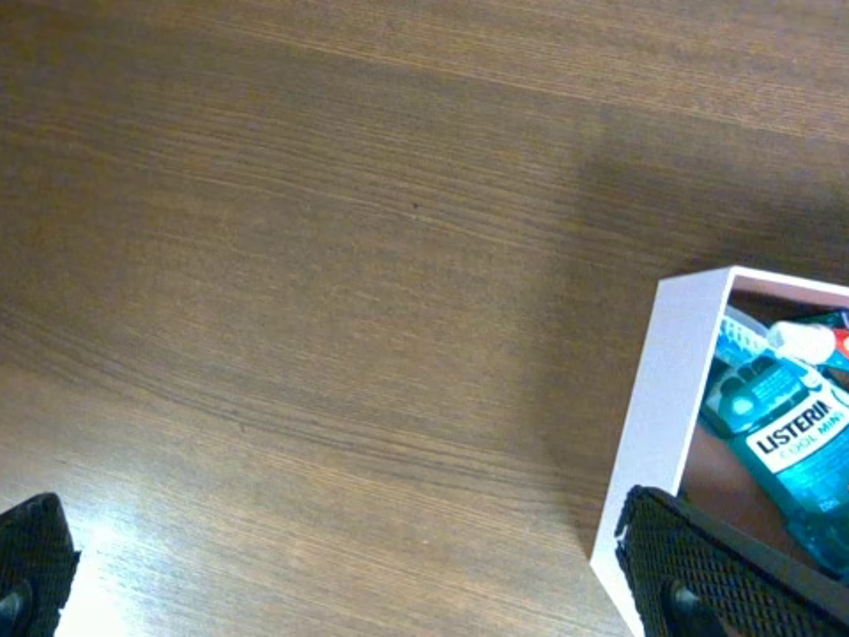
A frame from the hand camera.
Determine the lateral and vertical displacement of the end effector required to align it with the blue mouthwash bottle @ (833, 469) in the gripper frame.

Shift 26.7 centimeters right and 14.1 centimeters down.

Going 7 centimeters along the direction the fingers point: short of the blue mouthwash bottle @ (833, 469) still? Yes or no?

yes

